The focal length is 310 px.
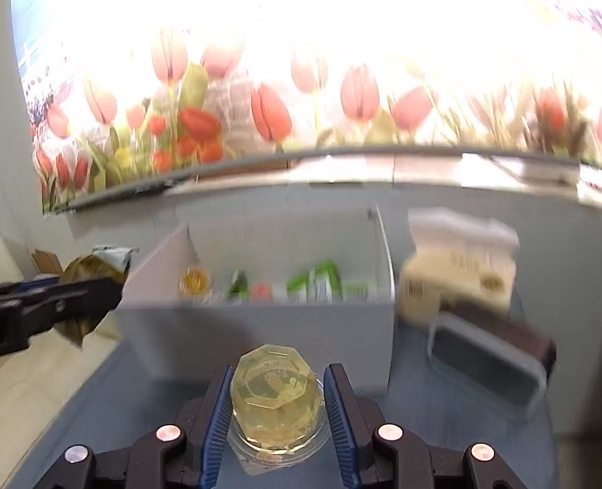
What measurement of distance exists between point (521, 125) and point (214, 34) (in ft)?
1.655

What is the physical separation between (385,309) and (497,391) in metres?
0.154

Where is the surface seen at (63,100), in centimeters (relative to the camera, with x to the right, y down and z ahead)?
(-53.7, -36.9, 52.4)

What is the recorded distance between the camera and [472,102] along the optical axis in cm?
39.2

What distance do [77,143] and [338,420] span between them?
0.785m

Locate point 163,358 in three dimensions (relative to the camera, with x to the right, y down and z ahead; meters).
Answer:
(-0.154, 0.124, 0.310)

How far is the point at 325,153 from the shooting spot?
49.0 cm

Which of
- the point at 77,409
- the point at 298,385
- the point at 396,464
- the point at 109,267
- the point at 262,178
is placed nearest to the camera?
the point at 396,464

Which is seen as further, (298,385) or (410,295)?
(410,295)

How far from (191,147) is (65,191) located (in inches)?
16.72

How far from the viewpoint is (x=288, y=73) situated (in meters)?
0.437

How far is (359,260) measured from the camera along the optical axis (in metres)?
0.447

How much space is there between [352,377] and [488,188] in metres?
0.369

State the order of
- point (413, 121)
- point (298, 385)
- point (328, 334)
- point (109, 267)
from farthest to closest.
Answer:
point (413, 121) → point (328, 334) → point (109, 267) → point (298, 385)

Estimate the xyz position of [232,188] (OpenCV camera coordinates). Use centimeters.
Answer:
(-12.9, -11.0, 58.8)

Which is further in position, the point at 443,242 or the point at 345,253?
the point at 345,253

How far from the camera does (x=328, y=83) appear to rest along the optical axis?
1.423 feet

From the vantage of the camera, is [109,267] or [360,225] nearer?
[109,267]

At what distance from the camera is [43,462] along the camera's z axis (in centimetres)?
20.9

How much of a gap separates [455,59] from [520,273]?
14.65 inches

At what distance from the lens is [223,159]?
53.1 cm

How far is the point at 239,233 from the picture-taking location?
1.495ft

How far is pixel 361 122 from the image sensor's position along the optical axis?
454 millimetres
